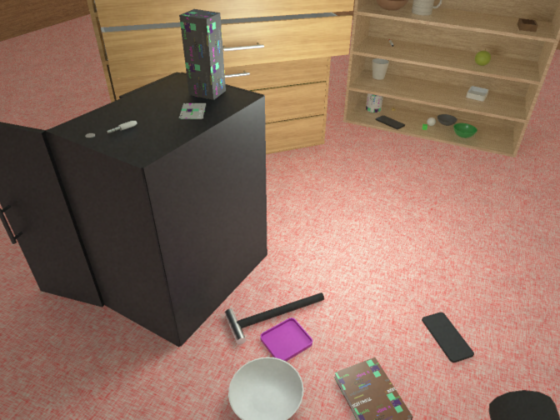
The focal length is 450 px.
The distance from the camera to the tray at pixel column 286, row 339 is 123cm.
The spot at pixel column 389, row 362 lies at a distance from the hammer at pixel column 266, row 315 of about 36cm.
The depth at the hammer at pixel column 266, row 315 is 127cm.
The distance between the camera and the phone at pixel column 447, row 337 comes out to 122cm.
